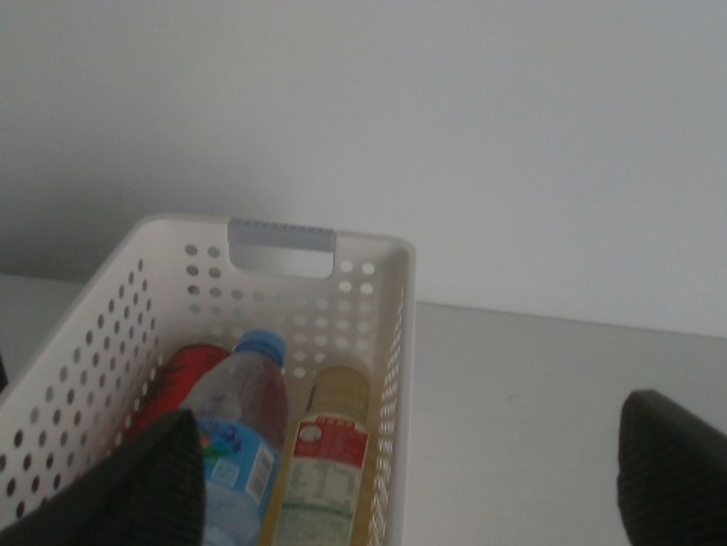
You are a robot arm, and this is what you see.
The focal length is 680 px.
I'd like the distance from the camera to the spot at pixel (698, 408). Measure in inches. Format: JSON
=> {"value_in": 22.0}
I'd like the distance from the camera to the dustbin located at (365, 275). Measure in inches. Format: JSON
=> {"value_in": 18.7}
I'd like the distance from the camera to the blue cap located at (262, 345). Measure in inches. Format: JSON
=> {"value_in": 17.9}
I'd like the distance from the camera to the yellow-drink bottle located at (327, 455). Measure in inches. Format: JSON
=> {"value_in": 15.6}
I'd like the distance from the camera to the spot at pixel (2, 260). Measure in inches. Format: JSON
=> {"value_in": 27.6}
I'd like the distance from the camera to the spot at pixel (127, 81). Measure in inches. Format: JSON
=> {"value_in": 22.5}
